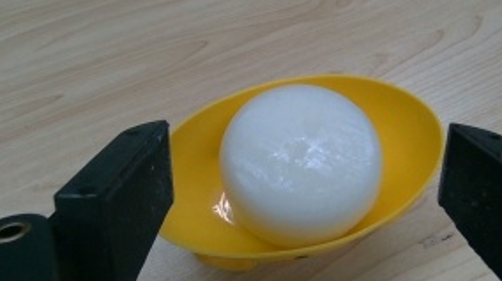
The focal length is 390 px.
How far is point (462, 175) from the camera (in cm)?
8.9
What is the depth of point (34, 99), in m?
0.238
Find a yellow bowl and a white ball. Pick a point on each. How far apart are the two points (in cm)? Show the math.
Yellow bowl: pixel (198, 228), depth ≈ 15.8 cm
White ball: pixel (301, 159), depth ≈ 14.5 cm
Offset across the image ≈ 5.1 cm
Depth offset = 15.8 - 14.5 = 1.3 cm
Distance = sqrt(offset across the image^2 + depth offset^2) = sqrt(5.1^2 + 1.3^2) = 5.3 cm
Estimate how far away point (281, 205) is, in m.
0.140
